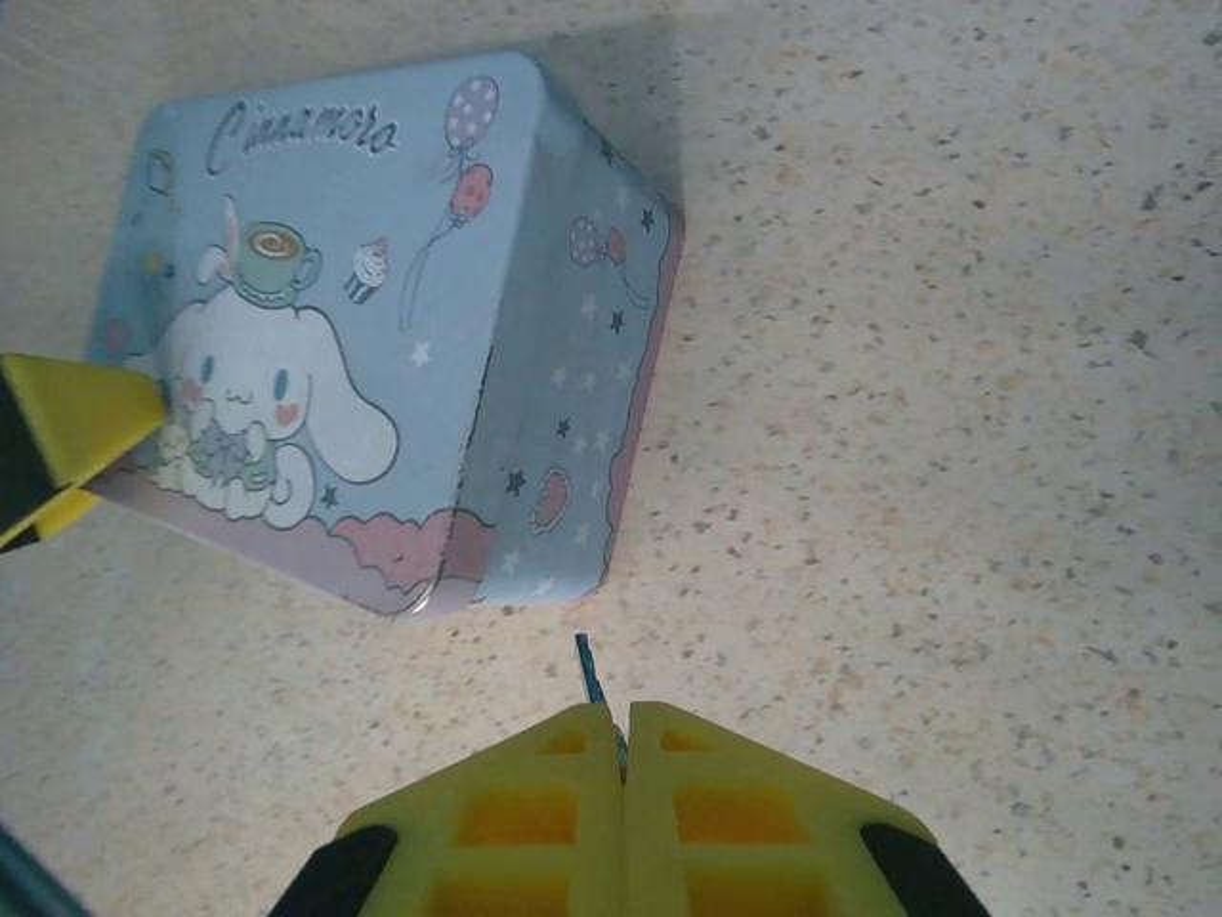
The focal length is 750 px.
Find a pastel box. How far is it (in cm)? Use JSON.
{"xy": [388, 281], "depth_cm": 17.4}
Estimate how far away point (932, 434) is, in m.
0.181
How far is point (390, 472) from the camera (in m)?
0.167
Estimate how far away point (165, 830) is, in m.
0.312
